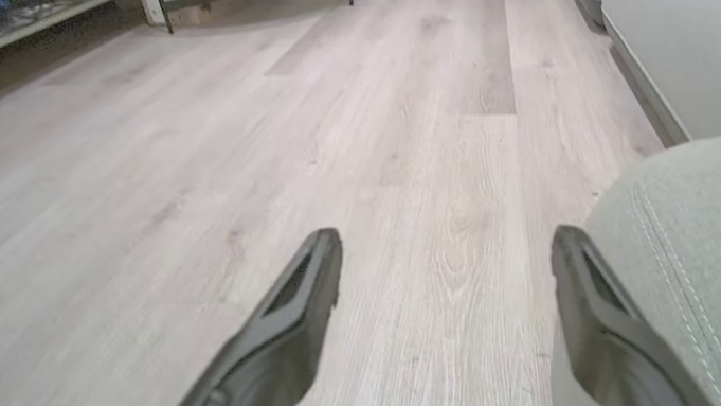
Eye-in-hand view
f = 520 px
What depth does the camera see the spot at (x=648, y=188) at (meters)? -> ~0.344 m
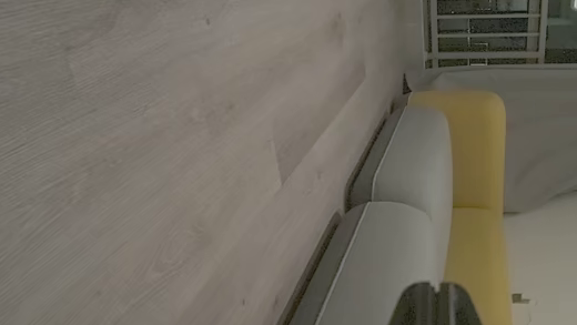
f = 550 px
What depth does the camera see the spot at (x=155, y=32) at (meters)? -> ~0.981 m
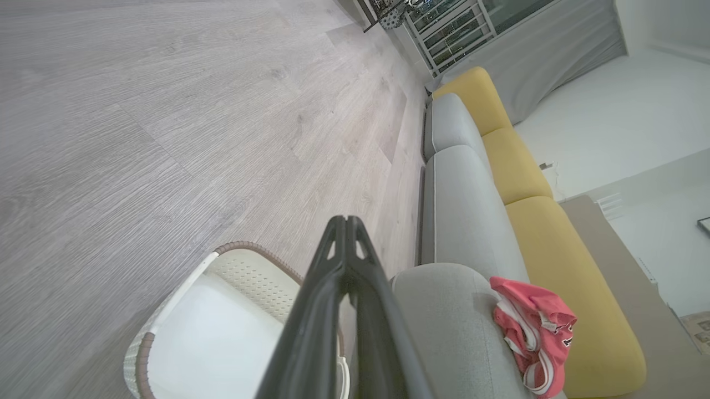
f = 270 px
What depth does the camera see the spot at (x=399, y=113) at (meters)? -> ~2.036 m
